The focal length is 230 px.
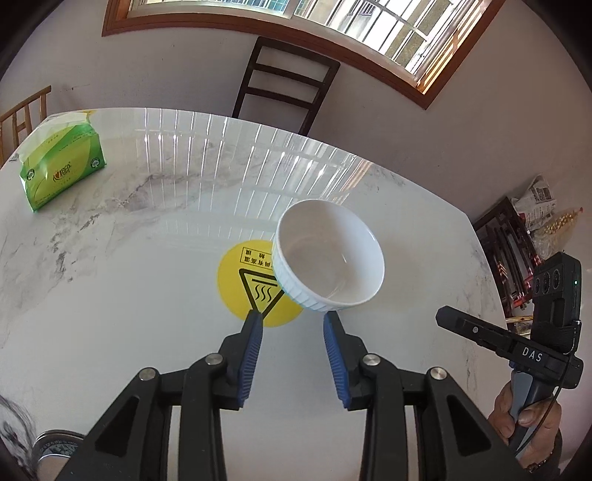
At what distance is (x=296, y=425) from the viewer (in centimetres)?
17.0

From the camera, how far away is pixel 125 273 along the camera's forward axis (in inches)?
7.19

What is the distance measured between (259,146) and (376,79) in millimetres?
811

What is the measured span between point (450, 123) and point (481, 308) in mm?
1094

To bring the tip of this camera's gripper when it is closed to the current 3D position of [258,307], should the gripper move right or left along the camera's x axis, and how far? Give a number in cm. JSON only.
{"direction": "left", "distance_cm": 3.3}

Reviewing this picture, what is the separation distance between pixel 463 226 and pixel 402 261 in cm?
42.2

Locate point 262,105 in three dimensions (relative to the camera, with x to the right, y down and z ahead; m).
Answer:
(-0.126, -0.646, 0.812)

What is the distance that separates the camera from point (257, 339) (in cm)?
10.2

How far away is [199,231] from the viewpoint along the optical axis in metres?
0.24

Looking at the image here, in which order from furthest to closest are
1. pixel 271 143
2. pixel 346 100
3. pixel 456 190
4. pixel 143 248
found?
pixel 456 190 → pixel 346 100 → pixel 271 143 → pixel 143 248

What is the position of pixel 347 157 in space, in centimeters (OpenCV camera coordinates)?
(11.9, -21.1, 44.7)

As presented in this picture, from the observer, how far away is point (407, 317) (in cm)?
28.6

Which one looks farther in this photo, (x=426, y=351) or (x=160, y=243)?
(x=426, y=351)

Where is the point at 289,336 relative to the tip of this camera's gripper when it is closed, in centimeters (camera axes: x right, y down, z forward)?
(-0.2, 4.6, 8.6)

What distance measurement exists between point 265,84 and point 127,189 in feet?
2.63

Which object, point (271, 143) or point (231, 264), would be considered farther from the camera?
point (271, 143)

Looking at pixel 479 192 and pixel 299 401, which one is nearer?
pixel 299 401

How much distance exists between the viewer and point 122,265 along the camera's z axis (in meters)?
0.18

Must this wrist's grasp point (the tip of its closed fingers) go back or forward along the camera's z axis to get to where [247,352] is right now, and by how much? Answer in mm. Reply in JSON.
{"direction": "back", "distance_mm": 45}

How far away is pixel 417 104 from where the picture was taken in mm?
807

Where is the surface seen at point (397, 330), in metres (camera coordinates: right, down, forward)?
(0.140, 0.098, 0.267)

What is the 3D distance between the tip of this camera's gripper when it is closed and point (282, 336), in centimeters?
9.5

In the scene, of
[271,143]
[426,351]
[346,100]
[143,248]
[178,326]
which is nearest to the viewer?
[178,326]

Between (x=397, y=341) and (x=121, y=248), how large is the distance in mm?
347

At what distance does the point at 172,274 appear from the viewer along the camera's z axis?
0.20 meters

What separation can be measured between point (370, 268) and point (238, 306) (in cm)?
14.2

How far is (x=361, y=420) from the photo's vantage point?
190mm
